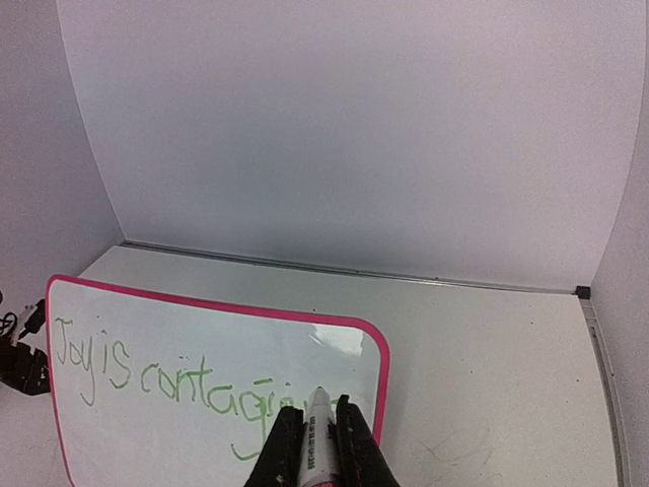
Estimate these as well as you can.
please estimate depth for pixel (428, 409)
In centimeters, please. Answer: 39.8 centimeters
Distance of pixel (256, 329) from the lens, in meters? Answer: 0.232 meters
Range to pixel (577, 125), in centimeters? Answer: 40.3 centimeters
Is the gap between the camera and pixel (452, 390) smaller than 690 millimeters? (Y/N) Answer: Y
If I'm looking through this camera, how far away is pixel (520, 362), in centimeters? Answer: 42.8 centimeters
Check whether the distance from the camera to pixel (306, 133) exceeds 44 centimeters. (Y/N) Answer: Y
